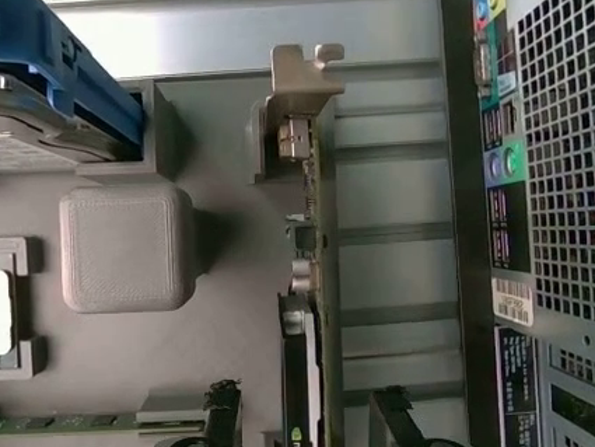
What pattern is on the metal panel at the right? A grid of square holes
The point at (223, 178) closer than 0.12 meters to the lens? No.
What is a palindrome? A palindrome is a word or phrase that reads the same forwards and backwards.
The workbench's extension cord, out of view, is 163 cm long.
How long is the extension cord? 163 cm
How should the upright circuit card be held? By its edges or metal bracket
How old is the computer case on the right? Can't tell from the photo
